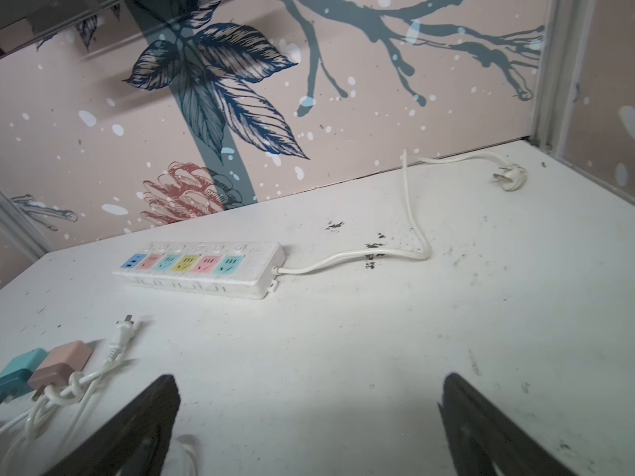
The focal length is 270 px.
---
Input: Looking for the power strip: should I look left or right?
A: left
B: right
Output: A: left
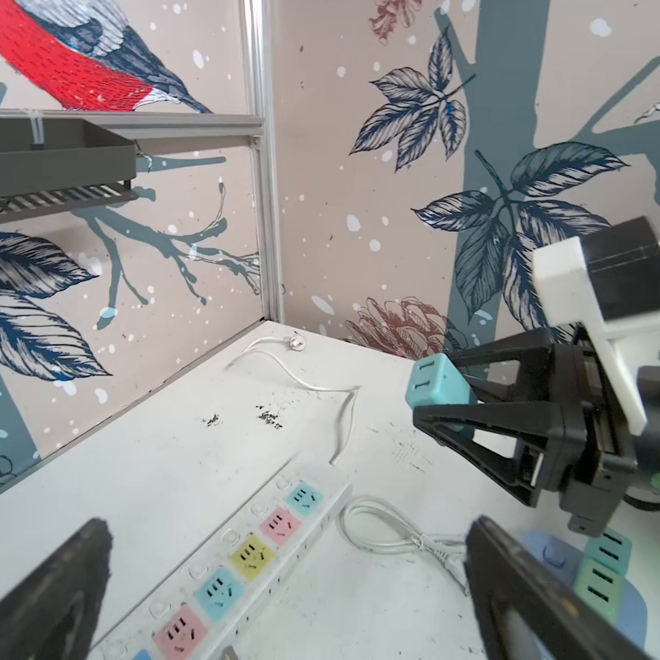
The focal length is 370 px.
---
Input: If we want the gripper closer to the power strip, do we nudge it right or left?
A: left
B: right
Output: A: left
